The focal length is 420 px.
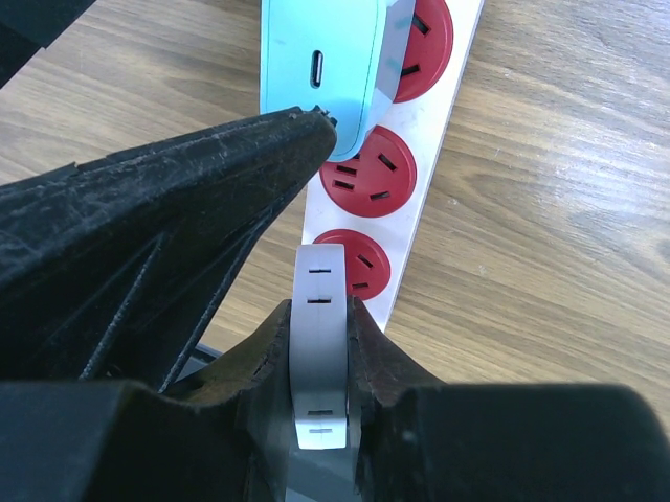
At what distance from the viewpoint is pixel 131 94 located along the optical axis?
20.1 centimetres

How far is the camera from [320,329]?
11.9 centimetres

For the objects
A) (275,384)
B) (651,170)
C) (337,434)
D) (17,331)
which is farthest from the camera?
(651,170)

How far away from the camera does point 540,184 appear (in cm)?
16.7

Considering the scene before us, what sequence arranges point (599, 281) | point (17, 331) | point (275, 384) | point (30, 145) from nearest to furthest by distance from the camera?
point (17, 331), point (275, 384), point (599, 281), point (30, 145)

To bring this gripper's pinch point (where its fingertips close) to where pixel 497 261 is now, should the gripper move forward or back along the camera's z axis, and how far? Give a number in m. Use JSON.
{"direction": "forward", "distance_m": 0.042}

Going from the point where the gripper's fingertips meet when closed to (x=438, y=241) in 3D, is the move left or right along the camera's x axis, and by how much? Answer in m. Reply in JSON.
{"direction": "right", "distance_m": 0.053}

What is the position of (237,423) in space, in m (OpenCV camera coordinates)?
(-0.015, 0.025, 0.060)

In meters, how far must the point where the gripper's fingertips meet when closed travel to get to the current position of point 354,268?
0.035

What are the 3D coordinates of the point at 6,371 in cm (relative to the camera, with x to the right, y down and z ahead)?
(-5.9, 2.1, 7.3)

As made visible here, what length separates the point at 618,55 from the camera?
137 millimetres

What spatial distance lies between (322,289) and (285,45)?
0.069 metres

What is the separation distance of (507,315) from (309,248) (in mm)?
117

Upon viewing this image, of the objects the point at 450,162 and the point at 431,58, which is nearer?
the point at 431,58

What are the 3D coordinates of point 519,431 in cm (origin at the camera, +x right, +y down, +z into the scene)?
(1.4, 1.4, 3.1)

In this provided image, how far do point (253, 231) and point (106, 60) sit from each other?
163 mm

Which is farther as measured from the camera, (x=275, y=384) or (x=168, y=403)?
(x=275, y=384)

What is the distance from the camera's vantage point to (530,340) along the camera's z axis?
0.210 m

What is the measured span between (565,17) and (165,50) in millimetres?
161

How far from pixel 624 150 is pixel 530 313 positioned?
8.5 cm

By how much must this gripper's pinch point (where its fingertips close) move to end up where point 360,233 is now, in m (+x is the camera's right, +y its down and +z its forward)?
(0.015, -0.027, 0.021)

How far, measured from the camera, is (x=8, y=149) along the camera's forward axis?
247mm

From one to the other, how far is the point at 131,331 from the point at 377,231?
3.98 inches

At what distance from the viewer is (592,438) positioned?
31 mm

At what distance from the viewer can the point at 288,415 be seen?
0.365ft

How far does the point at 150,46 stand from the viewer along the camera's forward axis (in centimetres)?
18.5

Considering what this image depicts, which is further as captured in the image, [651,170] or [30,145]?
[30,145]
